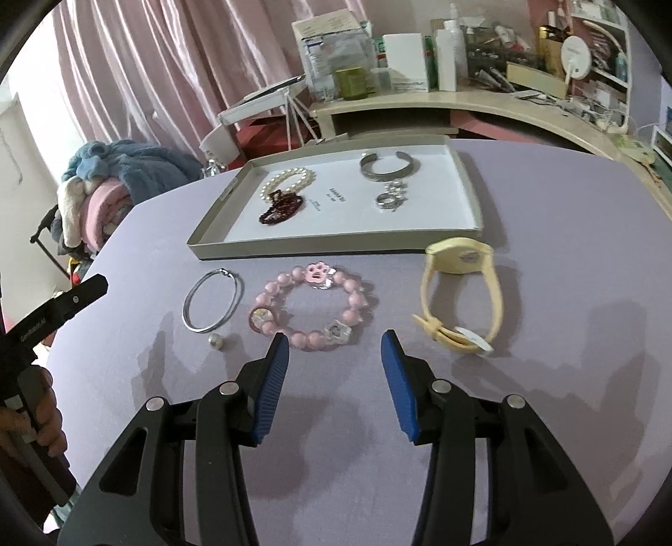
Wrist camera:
(1) Measure how much further back point (177, 278) is relative to point (346, 245). Tell me briefly.
Solution: That's about 0.058 m.
(2) am i right that point (149, 194) is further from camera than point (164, 243)
Reply YES or NO.
Solution: YES
(3) Tell me the distance between the camera and point (179, 171). Tell me briefly.
Solution: Around 0.977 m.
(4) What's the camera's distance to point (165, 258)? Tell me briefly.
Solution: It's about 0.310 m away.
(5) Report the depth value at point (198, 156). Tell me briefly.
Solution: Approximately 1.041 m.
